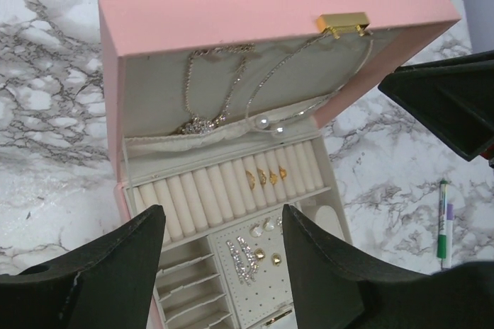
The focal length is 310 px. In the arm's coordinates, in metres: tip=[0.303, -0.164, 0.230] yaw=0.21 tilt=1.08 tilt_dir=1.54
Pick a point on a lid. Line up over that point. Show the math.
Lid: pixel (262, 30)
Spot straight below the gripper: (149, 218)
Gap right in the image ≈ 0.007 m
Gap up in the image ≈ 0.080 m
Image right, in the arm's axes = (cos(yaw), sin(yaw)) = (cos(0.21), sin(0.21)) = (0.978, 0.208)
Image up, in the arm's axes = (-sin(yaw), cos(yaw)) = (-0.208, 0.978)
Move = gap right × image right + gap up × image up = 0.007 × (0.978, 0.208) + 0.080 × (-0.208, 0.978) = (-0.010, 0.080) m
Goal = tip + move = (0.303, -0.164) + (-0.010, 0.080) = (0.293, -0.084) m
Distance to move = √((-0.010)² + 0.080²) = 0.081 m
Lined up to begin with (within 0.02 m)? 0.081 ≥ 0.02, so no
